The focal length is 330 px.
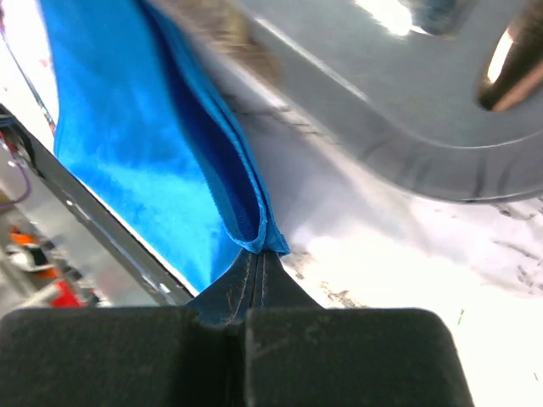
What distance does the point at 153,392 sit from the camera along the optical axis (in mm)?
30

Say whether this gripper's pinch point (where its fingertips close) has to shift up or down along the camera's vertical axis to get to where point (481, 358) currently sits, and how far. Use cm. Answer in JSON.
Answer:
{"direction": "down", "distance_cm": 5.4}

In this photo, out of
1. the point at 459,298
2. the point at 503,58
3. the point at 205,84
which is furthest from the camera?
the point at 205,84

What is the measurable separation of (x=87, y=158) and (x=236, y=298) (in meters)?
0.301

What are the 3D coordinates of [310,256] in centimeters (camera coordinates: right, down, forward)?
(2.2, 3.1, 19.9)

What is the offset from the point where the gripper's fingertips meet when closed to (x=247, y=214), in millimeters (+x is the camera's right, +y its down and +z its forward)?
(-7, -15, 21)

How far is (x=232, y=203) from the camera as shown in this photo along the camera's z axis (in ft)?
0.570

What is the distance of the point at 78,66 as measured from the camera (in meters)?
0.248

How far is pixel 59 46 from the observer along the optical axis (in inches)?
9.78

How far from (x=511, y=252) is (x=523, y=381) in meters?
0.074

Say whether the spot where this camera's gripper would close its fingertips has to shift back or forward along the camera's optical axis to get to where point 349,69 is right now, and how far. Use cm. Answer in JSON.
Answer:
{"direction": "back", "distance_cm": 3.3}

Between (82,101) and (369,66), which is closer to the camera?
(369,66)

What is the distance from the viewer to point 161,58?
0.594 feet

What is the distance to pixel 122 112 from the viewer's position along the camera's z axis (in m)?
0.242

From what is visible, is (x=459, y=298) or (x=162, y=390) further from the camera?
(x=459, y=298)

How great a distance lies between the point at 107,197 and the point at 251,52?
0.892 ft

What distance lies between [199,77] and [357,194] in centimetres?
9.8

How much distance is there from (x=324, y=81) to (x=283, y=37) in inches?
0.93

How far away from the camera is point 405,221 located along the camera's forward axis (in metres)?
0.142

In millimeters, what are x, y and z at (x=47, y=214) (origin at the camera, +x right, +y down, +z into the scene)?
(-485, 19, 704)

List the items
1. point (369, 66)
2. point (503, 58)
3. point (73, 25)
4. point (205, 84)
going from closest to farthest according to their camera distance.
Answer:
point (503, 58) → point (369, 66) → point (205, 84) → point (73, 25)

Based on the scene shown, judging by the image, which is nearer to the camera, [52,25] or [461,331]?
[461,331]

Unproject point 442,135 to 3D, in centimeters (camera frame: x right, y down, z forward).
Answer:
(5.6, -2.3, 10.9)

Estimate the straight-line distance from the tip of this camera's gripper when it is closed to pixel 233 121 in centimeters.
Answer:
6.2

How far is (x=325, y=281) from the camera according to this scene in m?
0.203

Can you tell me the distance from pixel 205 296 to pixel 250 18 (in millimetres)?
106

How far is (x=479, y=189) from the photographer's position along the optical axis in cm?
9.7
